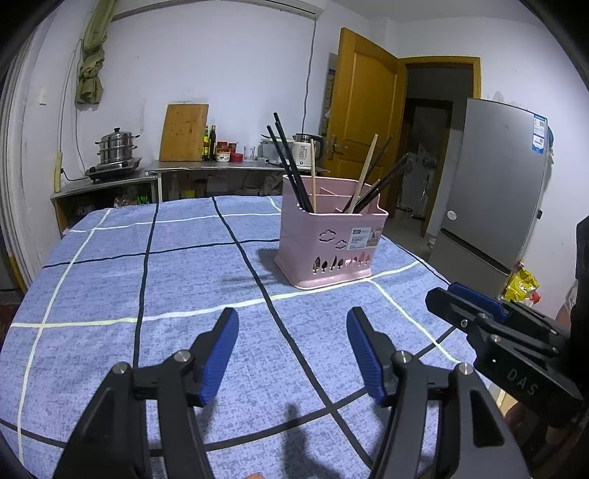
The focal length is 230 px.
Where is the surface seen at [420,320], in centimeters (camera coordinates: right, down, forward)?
(18.1, 9.4, 27.0)

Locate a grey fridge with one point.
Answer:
(493,184)

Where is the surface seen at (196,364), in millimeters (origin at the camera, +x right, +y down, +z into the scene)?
(-34, 41, 70)

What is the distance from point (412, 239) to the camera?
264.1 cm

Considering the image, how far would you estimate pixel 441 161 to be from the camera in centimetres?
236.0

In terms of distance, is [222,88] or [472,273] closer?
[472,273]

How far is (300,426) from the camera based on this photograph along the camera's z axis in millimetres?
141

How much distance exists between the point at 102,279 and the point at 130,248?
9.9 cm

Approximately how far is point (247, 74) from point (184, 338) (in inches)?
72.46

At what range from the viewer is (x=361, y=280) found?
346mm

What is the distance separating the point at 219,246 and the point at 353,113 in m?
1.620

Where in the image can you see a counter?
(221,168)

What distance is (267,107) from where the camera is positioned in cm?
151.4

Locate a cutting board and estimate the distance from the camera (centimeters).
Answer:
(184, 133), 130.0 centimeters

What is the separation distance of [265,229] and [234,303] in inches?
9.28

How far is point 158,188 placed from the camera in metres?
1.071

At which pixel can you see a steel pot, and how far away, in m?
[116,147], 0.924 m

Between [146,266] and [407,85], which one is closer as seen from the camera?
[146,266]

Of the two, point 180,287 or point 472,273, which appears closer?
point 180,287

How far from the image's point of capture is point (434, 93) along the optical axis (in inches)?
81.54

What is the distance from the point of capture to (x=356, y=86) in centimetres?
133.6

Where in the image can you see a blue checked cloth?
(110, 295)
